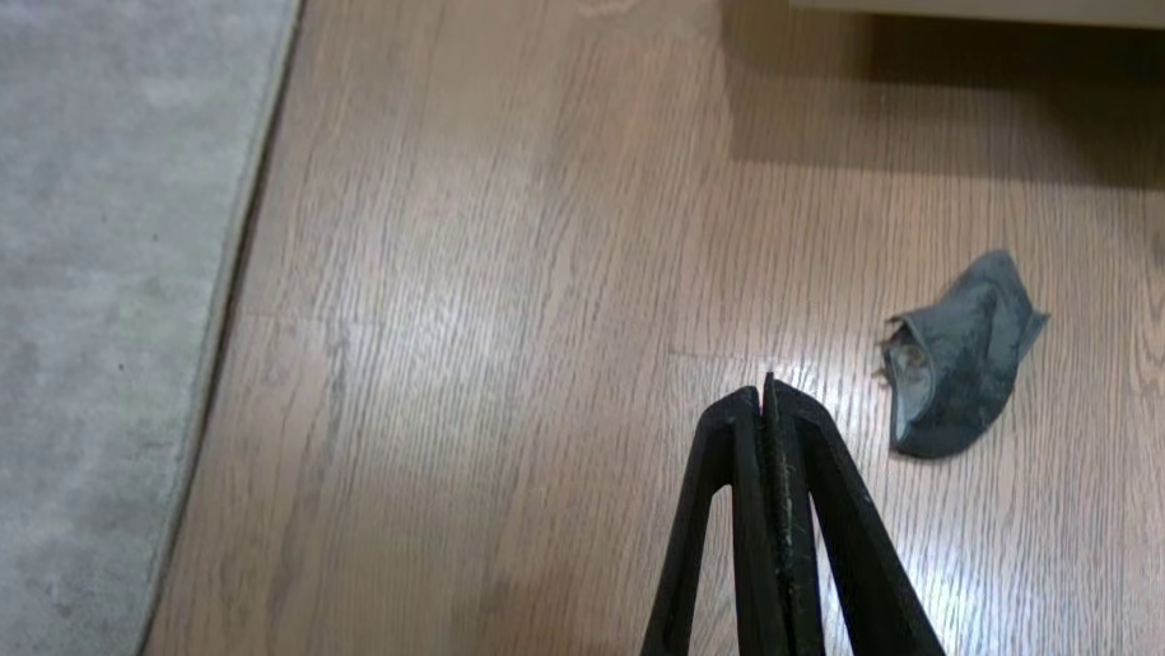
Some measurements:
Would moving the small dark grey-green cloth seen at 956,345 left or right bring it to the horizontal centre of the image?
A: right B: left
B: left
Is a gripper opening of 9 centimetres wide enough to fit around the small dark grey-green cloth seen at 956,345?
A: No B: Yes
A: No
